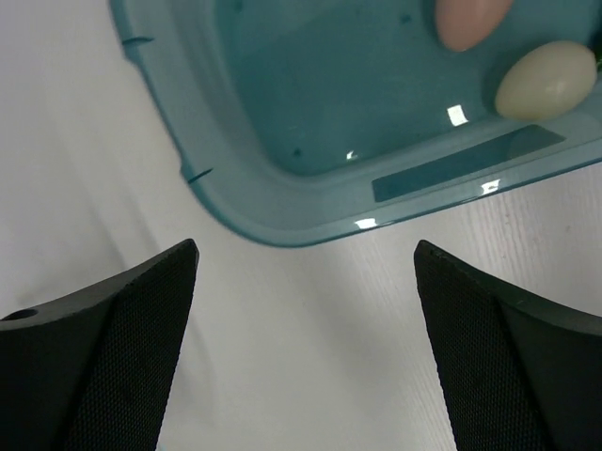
Question: Point [243, 365] is less than 99 centimetres from camera, true?
A) No B) Yes
Answer: B

Question: Point [585, 78] is less than 60 centimetres from camera, true?
A) No B) Yes
Answer: B

Question: Point [28, 72] is less than 57 centimetres from camera, true?
A) Yes B) No
Answer: A

